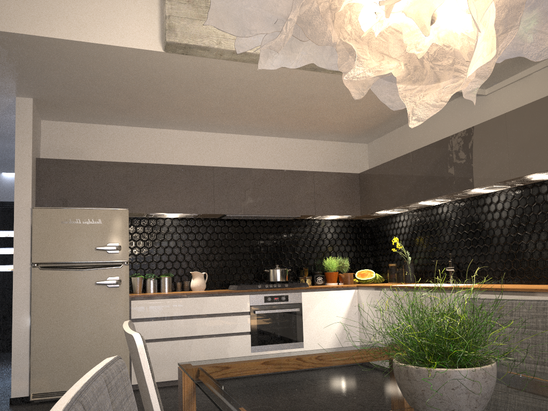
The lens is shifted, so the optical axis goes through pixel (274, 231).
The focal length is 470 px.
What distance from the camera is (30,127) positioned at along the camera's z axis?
433 cm

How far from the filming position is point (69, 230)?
14.0 ft

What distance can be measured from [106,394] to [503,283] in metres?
4.17

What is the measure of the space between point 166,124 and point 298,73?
1.87 metres

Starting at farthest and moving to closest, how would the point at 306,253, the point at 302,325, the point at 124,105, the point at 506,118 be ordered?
the point at 306,253 → the point at 302,325 → the point at 124,105 → the point at 506,118

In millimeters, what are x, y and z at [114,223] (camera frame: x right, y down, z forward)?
(-1488, -76, 4428)

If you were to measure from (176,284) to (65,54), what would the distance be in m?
2.57

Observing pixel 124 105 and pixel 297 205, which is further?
pixel 297 205

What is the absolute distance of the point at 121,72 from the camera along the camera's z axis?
3874 millimetres

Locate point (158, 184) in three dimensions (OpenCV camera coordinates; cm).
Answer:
(-121, -49, 495)

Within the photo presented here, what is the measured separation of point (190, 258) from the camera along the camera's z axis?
5336 millimetres

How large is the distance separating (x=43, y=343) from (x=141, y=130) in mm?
2462

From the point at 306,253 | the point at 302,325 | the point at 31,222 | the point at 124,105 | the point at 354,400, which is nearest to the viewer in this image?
the point at 354,400

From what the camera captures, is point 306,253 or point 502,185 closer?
point 502,185

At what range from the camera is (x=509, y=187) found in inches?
158

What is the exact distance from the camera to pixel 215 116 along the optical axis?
503 cm

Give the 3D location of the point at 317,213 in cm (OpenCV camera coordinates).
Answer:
(51, -21, 555)

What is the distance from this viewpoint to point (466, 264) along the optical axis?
457 centimetres

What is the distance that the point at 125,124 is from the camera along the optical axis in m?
5.19

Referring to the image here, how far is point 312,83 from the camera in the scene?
4223mm

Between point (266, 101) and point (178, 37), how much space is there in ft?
4.56

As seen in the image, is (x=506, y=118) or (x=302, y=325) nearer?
(x=506, y=118)

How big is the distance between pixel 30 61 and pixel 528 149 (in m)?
3.82
